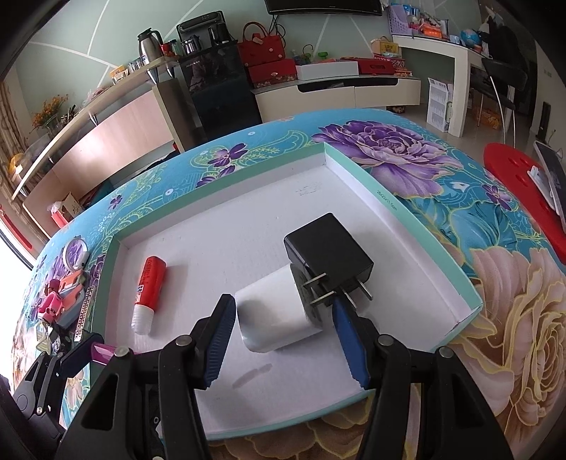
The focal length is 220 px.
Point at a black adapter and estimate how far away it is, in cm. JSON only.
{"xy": [335, 264], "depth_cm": 13.3}
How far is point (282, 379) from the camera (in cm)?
11.8
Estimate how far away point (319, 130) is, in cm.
31.4
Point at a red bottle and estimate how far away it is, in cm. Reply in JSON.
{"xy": [154, 269], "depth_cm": 17.7}
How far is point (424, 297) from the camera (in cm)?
12.8
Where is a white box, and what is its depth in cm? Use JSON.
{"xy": [319, 70], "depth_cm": 102.9}
